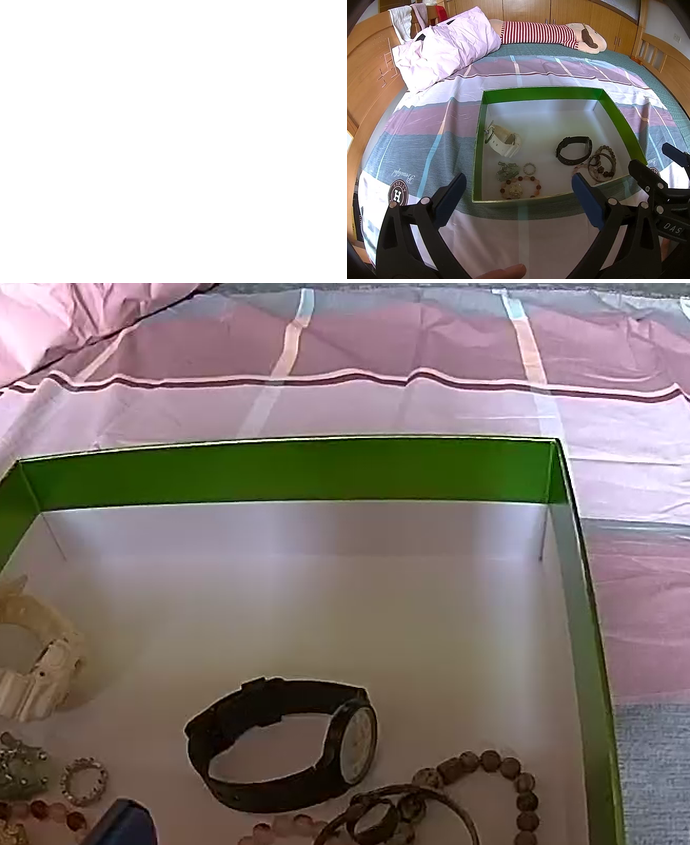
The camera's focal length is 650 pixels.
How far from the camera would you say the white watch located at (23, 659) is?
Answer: Around 262 mm.
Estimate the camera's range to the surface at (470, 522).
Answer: Its depth is about 301 mm.
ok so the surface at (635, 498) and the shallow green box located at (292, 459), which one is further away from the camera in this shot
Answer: I'd go with the surface at (635, 498).
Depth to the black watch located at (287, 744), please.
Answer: Roughly 256 mm from the viewpoint.
